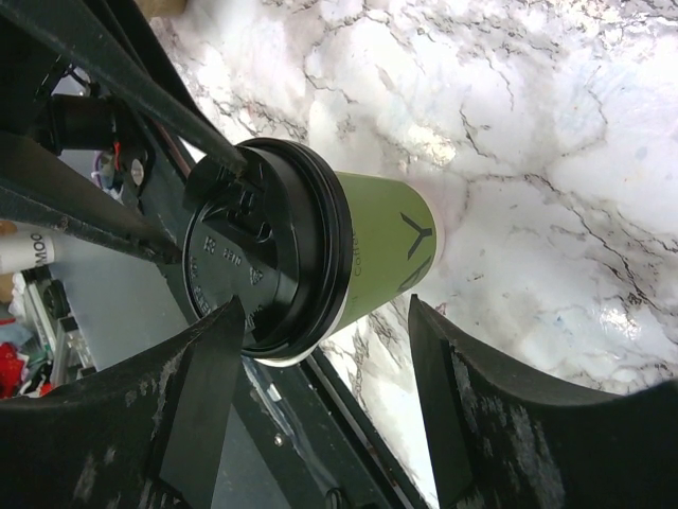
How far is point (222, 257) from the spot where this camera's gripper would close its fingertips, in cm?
4.9

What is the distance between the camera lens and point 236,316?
0.14 m

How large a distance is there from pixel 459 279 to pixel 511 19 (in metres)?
0.13

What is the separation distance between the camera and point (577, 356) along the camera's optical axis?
198 millimetres

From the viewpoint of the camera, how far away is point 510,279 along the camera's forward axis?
0.21m

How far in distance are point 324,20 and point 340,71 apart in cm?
3.6

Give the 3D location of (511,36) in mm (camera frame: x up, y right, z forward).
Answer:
(104, 80, 195)

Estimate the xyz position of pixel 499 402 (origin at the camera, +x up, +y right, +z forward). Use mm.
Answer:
(-23, 25, 65)

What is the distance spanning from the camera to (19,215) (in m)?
0.12

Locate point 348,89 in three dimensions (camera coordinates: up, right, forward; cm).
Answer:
(10.7, 0.4, 26.6)

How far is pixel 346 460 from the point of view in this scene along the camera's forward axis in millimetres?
326

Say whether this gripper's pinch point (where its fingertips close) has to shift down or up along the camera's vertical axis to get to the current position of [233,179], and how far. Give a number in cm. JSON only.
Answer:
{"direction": "up", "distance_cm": 4.9}

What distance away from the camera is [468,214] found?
0.23m

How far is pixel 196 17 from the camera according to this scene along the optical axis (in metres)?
0.37

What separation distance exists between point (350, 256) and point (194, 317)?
14.05 inches

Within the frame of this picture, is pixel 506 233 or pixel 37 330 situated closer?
pixel 506 233

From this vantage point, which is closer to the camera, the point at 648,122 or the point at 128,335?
the point at 648,122

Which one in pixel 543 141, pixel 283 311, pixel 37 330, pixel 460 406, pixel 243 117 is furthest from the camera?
pixel 37 330

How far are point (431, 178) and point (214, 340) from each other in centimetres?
16.3

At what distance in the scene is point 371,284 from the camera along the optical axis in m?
0.17

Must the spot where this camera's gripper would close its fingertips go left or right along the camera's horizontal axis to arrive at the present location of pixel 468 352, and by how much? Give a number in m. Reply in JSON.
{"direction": "right", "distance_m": 0.035}

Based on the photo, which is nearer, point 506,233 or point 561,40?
point 561,40

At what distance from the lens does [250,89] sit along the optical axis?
333 mm

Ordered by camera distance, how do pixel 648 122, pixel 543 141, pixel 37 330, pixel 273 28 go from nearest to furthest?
pixel 648 122
pixel 543 141
pixel 273 28
pixel 37 330

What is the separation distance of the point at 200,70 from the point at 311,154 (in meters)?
0.28

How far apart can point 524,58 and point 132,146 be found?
43.7cm

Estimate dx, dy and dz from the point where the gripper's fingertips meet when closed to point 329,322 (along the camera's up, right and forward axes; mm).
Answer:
(-4, 2, 2)
